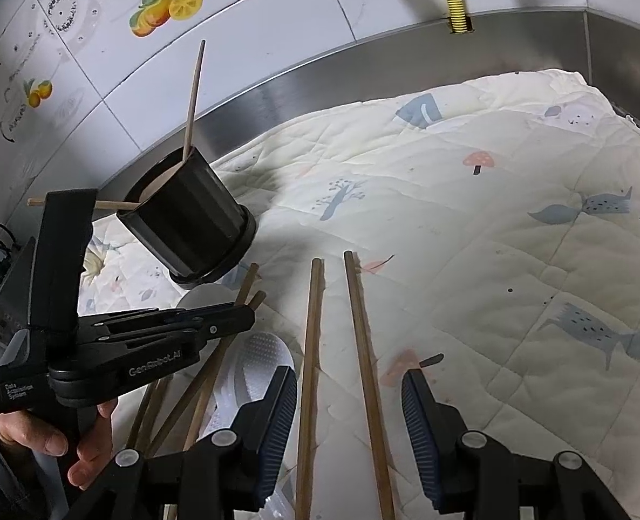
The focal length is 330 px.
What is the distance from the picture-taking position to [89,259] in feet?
1.593

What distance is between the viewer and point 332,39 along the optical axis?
1.065 ft

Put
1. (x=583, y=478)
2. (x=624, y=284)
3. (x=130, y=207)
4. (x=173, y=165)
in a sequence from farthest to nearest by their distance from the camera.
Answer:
(x=173, y=165)
(x=130, y=207)
(x=624, y=284)
(x=583, y=478)

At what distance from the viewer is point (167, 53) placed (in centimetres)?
32.4

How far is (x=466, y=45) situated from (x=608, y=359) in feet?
1.142

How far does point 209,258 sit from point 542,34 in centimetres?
46.1

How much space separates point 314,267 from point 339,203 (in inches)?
3.12

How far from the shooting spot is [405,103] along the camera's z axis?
329 mm

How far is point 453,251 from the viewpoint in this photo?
219 mm

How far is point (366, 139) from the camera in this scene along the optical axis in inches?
13.70

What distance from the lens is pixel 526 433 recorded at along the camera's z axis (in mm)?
124

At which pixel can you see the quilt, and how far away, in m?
[535,266], 0.181 m

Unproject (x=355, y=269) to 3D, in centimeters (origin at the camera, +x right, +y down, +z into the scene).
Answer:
(2.7, 0.7, 24.7)

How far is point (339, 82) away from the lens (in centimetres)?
34.2

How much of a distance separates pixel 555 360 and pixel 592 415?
3.9 centimetres

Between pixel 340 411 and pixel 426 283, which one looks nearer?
pixel 340 411

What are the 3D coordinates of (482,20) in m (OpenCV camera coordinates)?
(0.174, -0.279, 0.269)
